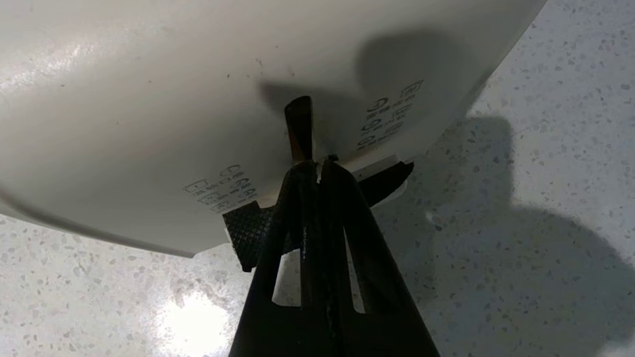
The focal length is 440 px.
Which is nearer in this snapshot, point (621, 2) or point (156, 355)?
point (156, 355)

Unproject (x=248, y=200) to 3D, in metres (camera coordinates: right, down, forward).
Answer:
(-0.020, 0.006, 0.124)

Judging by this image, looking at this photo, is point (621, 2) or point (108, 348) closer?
point (108, 348)

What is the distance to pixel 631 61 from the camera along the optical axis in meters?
0.224

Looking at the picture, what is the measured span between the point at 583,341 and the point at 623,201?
68 millimetres

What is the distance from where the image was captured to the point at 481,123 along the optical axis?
217mm

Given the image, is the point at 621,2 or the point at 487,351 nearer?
the point at 487,351

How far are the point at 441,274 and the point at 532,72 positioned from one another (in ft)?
0.348

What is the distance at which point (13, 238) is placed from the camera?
7.86 inches

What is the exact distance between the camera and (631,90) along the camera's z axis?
0.223 metres

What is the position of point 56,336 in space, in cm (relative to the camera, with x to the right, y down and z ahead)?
(-12.8, 7.7, 19.6)

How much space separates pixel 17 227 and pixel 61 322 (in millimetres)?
54

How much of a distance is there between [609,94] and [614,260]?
0.078 meters

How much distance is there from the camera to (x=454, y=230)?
0.693ft

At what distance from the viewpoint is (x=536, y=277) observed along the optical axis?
0.211 metres

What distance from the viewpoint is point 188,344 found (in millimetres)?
199

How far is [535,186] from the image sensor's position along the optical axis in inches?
8.47

